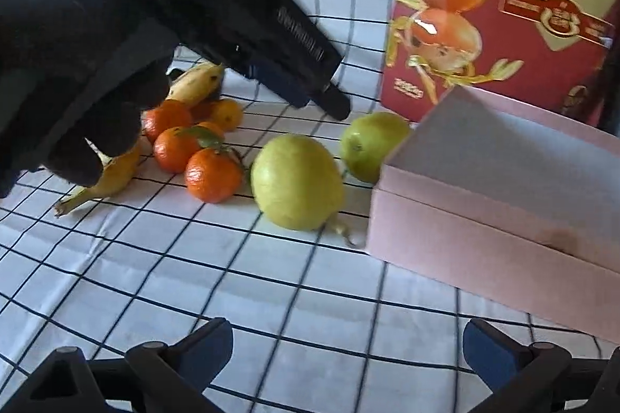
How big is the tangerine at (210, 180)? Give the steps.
True size ≈ 4.1 cm
Endpoints: (201, 199), (225, 150)
Apparent size = sqrt((225 - 201)^2 + (199 - 150)^2) = 55 px
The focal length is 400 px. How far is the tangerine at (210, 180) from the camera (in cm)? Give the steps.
Distance from the camera = focal length * true size / apparent size = 400 * 4.1 / 55 = 29.8 cm
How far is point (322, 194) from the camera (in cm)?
24.9
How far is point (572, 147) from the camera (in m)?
0.33
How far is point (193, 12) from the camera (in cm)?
12.4
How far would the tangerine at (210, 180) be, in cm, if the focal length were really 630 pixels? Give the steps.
Distance from the camera = focal length * true size / apparent size = 630 * 4.1 / 55 = 47.0 cm
